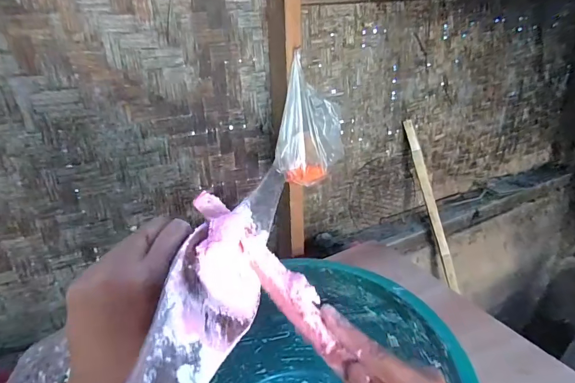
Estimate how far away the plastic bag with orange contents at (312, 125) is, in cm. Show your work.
Opposite edges: (300, 51), (279, 170)
Actual span ≈ 28.7 cm
Apparent span = √((300 − 279)² + (170 − 51)²) = 121 px
Focal length ≈ 360 px
Distance = focal length × actual span / apparent span = 360 × 28.7 / 121 = 85.4 cm
